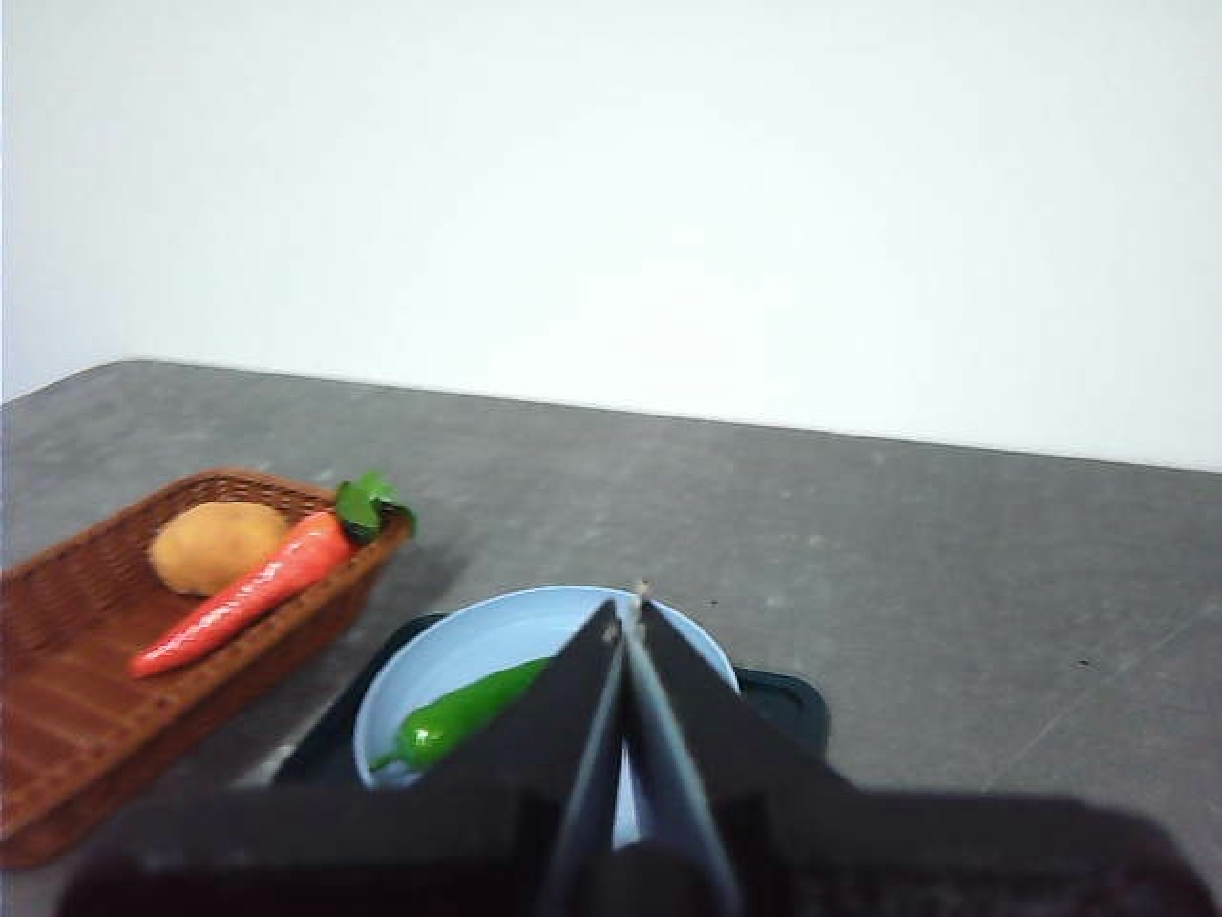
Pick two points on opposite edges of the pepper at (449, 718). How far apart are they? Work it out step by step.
Real size: about 9.5 cm
Edge pixels: (376, 771), (530, 661)
Size in pixels = sqrt((530 - 376)^2 + (771 - 661)^2) = 189 px
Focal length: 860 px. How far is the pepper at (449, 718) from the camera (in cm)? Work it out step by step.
Distance from the camera = focal length * real size / size in pixels = 860 * 9.5 / 189 = 43.2 cm
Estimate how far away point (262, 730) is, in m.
0.48
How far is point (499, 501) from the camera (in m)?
0.70
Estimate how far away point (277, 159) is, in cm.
82.9
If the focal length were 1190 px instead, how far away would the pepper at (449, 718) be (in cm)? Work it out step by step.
Distance from the camera = focal length * real size / size in pixels = 1190 * 9.5 / 189 = 59.8 cm
